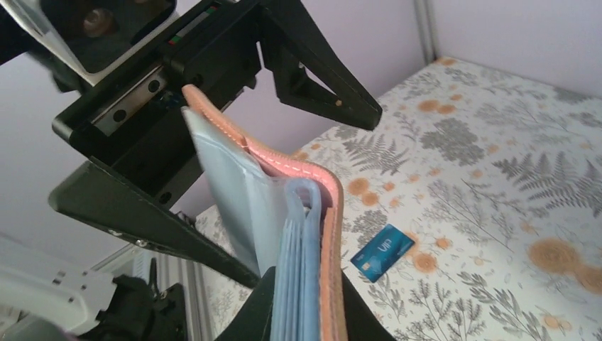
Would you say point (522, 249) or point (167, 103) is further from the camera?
point (522, 249)

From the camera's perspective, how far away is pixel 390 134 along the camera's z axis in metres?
0.62

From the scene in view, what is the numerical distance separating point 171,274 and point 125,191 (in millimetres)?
555

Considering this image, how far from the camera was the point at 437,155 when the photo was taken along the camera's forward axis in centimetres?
52.9

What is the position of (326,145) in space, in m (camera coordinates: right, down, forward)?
(0.055, -0.062, 0.681)

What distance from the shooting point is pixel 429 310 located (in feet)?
1.21

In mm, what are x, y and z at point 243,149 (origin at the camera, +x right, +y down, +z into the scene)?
(-18, -7, 94)

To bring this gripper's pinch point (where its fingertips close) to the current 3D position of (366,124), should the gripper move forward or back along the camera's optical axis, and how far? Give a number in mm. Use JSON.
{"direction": "forward", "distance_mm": 59}

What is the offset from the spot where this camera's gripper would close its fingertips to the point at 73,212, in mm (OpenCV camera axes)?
(-84, -20, 12)

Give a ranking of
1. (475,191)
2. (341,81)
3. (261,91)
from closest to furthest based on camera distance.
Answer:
1. (341,81)
2. (475,191)
3. (261,91)

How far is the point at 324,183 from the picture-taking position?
7.1 centimetres

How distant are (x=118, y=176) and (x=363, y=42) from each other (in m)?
0.67

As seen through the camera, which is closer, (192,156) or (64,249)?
(192,156)

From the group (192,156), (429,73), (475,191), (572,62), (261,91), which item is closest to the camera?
(192,156)

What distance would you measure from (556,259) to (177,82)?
1.428 ft

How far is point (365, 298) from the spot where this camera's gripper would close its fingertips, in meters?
0.36

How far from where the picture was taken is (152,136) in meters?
0.15

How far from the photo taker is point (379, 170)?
1.849ft

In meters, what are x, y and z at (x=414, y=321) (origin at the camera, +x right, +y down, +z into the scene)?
(0.136, 0.180, 0.369)

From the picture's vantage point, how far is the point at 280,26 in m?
0.14

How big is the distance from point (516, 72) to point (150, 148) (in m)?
0.68

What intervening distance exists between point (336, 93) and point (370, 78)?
635mm

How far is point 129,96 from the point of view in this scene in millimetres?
131

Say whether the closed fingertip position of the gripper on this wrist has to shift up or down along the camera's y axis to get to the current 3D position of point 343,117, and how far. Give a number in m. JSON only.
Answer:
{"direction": "up", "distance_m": 0.064}

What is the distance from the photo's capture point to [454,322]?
35.1 centimetres

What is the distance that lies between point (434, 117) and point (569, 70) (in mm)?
214
